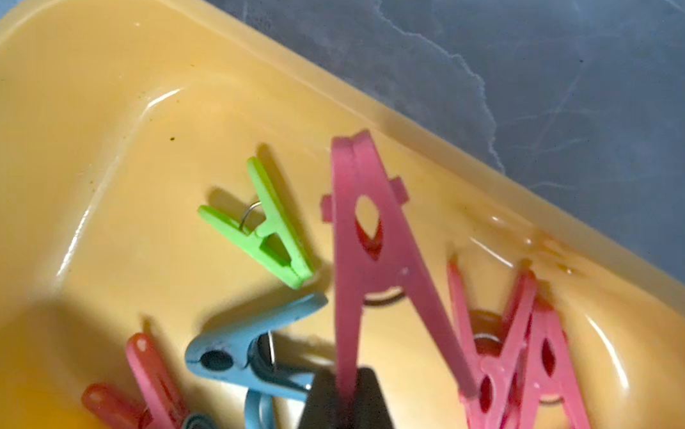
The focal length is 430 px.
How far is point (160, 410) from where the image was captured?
0.575 ft

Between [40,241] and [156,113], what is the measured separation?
0.063 metres

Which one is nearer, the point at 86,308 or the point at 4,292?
the point at 4,292

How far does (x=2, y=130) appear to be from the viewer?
12.6 centimetres

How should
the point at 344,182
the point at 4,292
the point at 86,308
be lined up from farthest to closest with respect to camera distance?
the point at 86,308 > the point at 4,292 > the point at 344,182

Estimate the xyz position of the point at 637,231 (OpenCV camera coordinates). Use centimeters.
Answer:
(10.8, 0.4, 16.3)

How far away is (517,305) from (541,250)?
20mm

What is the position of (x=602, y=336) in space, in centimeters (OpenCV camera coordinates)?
(9.2, 3.9, 16.2)

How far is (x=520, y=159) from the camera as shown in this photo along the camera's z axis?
16.4 centimetres

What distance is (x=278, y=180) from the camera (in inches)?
6.67

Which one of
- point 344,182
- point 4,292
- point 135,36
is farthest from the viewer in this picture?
point 4,292

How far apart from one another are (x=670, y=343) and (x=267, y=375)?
13.5cm

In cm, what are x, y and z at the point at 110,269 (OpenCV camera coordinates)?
(-9.5, 2.0, 17.9)

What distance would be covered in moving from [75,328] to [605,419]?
0.669 ft

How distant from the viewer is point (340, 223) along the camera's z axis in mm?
99

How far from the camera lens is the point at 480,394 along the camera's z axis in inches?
6.42

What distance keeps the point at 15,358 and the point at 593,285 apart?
0.211 meters

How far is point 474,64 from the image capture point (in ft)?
0.533

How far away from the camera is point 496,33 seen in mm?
160

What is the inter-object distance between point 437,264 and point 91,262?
0.457 feet

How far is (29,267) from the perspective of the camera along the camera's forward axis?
0.167 metres

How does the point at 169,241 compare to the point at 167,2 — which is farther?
the point at 169,241

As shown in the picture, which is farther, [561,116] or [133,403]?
[133,403]
